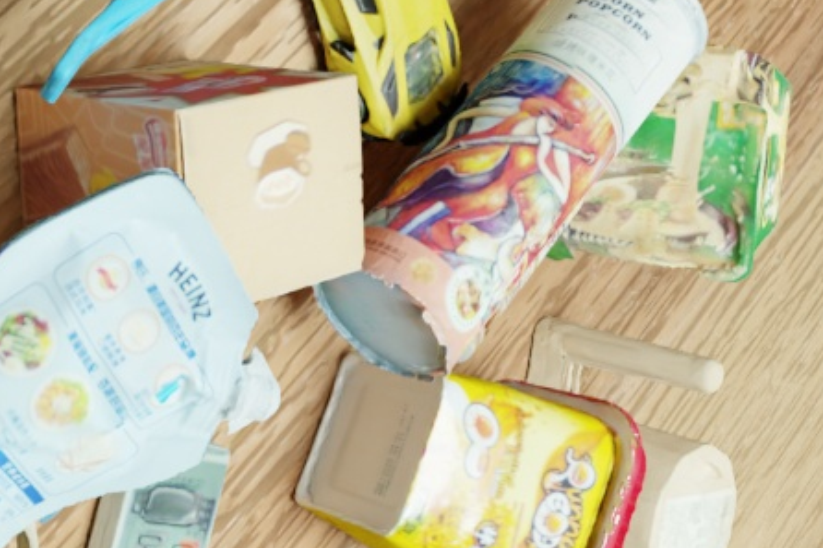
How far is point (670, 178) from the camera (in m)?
0.819
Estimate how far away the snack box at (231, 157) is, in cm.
64.0
